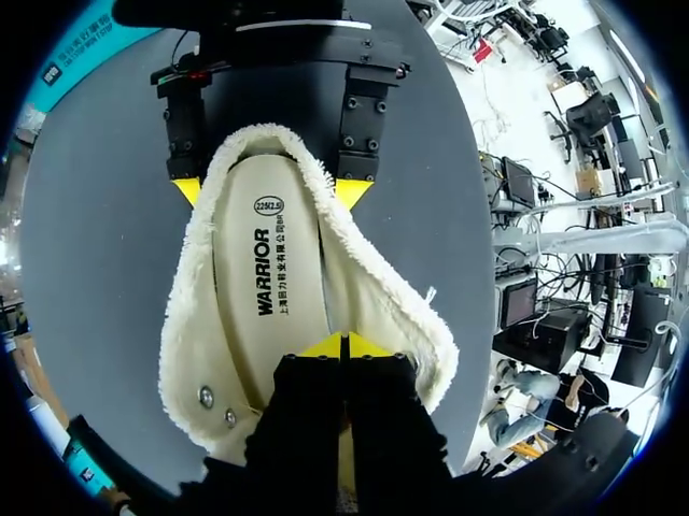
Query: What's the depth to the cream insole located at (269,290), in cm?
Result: 12.1 cm
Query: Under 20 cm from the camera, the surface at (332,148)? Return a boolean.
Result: true
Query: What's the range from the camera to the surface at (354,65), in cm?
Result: 7.3 cm
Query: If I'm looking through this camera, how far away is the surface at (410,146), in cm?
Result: 16.9 cm
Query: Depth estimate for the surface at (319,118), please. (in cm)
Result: 15.1 cm
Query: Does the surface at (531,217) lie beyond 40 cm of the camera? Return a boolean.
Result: true
